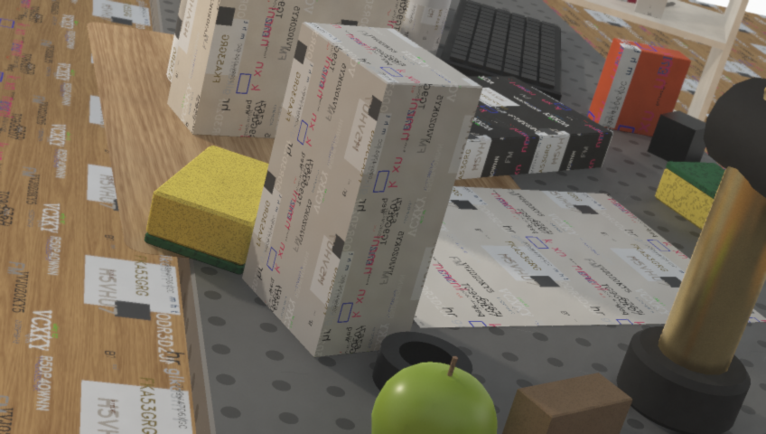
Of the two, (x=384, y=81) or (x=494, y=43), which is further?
(x=494, y=43)

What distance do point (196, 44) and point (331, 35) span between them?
289 mm

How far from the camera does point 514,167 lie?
1.059 m

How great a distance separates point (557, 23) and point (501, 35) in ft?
0.759

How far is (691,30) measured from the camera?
2.121 meters

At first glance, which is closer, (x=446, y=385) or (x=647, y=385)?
(x=446, y=385)

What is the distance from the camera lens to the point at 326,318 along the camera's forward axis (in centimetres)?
69.4

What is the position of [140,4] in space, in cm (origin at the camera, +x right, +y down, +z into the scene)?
(-69.5, -60.7, 360.3)

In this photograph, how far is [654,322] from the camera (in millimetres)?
863

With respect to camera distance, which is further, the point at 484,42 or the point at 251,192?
the point at 484,42

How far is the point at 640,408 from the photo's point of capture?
735 mm

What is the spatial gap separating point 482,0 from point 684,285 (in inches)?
38.40

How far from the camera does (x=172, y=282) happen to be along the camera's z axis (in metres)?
2.159

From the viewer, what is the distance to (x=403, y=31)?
4.239ft

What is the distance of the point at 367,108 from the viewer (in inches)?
25.78

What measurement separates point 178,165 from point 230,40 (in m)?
0.107

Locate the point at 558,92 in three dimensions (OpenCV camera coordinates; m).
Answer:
(0.179, -0.127, 1.283)

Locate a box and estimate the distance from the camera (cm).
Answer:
[638, 86], 124.3 cm
